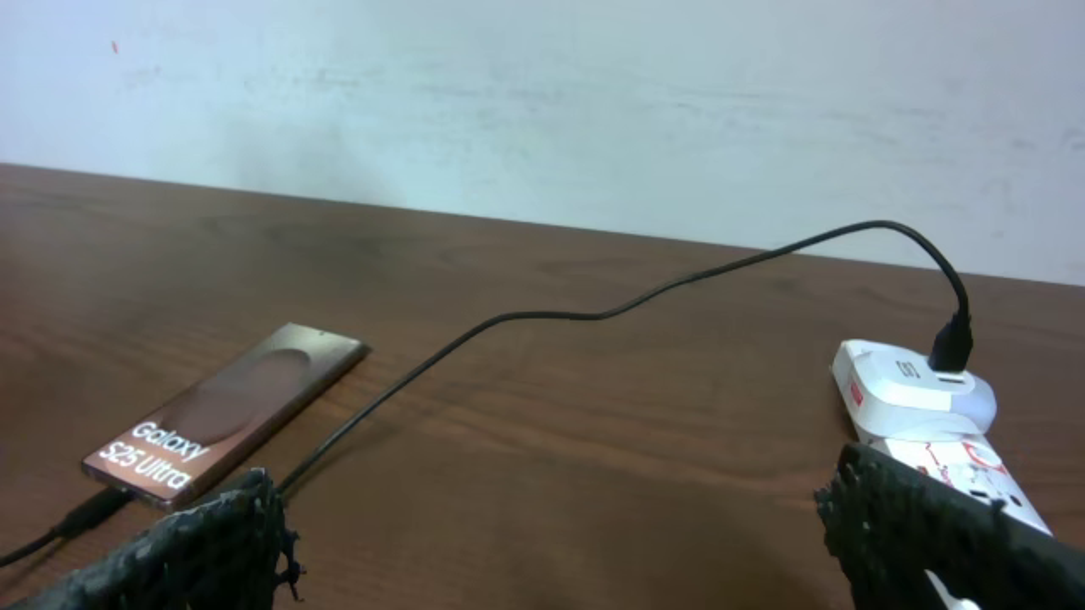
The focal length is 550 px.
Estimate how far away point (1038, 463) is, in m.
0.328
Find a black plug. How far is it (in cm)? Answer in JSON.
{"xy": [951, 349], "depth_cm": 30.6}
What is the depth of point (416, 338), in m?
0.427
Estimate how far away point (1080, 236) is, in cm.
51.2
